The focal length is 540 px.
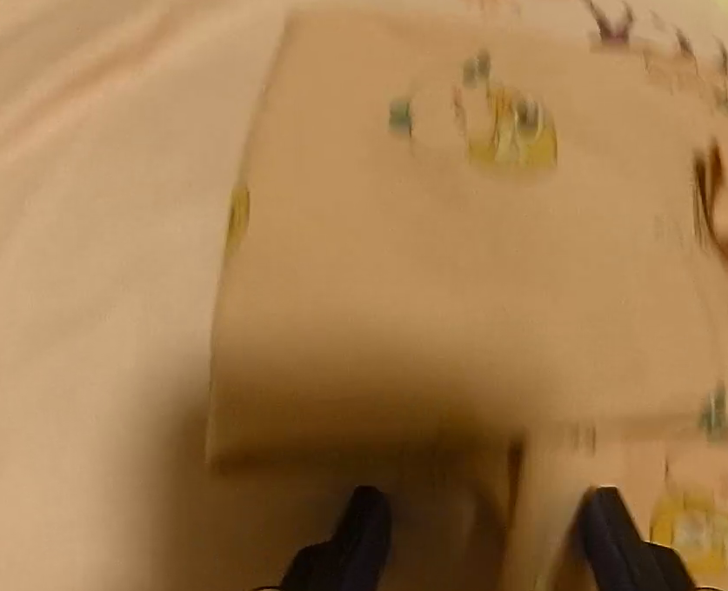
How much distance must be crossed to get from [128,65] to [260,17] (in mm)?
55

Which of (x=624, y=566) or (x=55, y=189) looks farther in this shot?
(x=55, y=189)

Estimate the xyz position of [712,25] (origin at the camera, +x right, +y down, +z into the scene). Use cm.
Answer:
(17.2, -15.4, 21.6)

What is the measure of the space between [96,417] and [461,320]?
0.091 metres

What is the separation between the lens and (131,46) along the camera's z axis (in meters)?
0.186

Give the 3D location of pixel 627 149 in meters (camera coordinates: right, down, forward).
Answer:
(0.082, -0.049, 0.154)

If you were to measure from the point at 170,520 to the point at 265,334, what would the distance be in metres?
0.046

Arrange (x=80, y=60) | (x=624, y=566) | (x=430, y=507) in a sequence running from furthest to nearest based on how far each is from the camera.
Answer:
(x=80, y=60)
(x=430, y=507)
(x=624, y=566)

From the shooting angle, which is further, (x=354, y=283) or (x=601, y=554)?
(x=354, y=283)

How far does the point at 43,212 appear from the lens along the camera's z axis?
14.9cm

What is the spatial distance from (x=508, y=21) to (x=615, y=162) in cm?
9.4

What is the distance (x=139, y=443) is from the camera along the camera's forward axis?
115 millimetres

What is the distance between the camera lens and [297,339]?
4.53 inches

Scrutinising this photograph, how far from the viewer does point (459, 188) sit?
13.9 centimetres

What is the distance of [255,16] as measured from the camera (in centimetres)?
19.4

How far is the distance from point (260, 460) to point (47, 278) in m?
0.085

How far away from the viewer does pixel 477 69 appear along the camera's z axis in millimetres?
161

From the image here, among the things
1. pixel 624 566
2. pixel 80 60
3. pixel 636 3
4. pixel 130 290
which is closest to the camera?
pixel 624 566

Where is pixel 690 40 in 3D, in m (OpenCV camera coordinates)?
(0.149, -0.133, 0.207)

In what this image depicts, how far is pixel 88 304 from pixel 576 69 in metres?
0.172

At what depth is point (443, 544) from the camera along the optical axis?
10.4 centimetres

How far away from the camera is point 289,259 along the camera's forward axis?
0.402 ft

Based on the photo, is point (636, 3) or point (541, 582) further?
point (636, 3)
